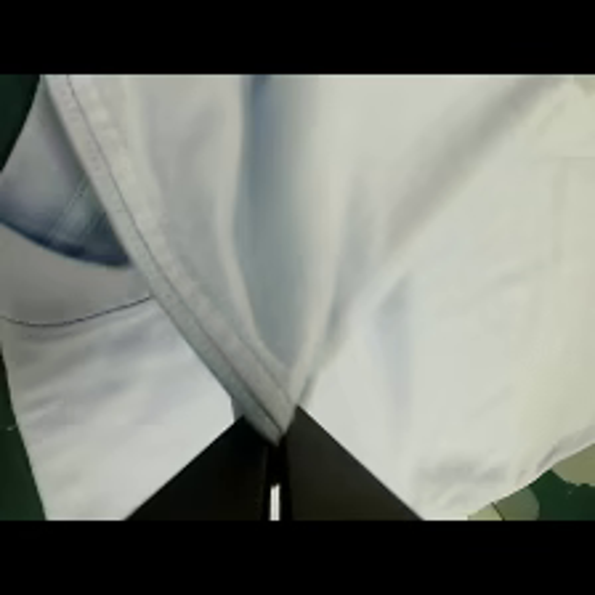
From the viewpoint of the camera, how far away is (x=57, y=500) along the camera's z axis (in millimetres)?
225
